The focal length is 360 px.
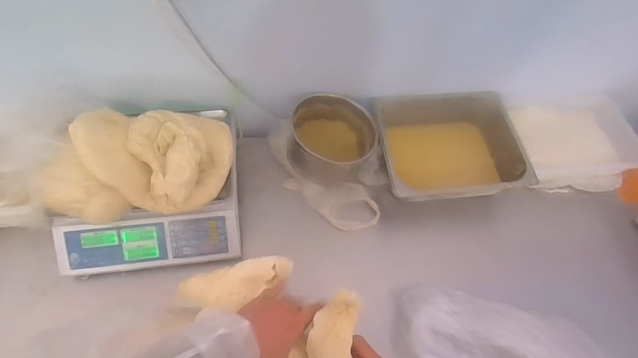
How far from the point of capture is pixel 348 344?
500 mm

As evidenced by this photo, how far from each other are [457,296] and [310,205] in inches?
13.96

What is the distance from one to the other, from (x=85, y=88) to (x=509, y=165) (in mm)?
980

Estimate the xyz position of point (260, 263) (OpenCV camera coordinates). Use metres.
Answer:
(-0.094, 0.135, 0.577)

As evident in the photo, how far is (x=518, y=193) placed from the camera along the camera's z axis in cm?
86.4

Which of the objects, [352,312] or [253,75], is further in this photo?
[253,75]

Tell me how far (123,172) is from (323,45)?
0.545m

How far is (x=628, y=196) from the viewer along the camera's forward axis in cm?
89.9

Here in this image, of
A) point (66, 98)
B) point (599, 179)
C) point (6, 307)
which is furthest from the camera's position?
point (599, 179)

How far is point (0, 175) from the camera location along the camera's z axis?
644 mm

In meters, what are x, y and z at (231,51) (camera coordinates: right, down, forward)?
(-0.195, -0.284, 0.780)

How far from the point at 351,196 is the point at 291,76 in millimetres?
331

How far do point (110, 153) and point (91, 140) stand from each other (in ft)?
0.116

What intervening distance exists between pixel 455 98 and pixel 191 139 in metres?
0.660

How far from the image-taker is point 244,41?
78.5cm

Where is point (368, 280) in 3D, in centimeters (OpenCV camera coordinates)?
(10.7, 22.0, 78.7)

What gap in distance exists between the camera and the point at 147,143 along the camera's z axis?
0.627m

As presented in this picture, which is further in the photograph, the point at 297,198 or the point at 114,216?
the point at 297,198

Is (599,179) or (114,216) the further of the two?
(599,179)

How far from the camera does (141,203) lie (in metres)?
0.625

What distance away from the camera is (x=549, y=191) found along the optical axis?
926mm

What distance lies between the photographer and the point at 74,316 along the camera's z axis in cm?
71.0

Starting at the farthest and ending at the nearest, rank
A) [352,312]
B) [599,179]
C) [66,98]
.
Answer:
[599,179] > [66,98] > [352,312]
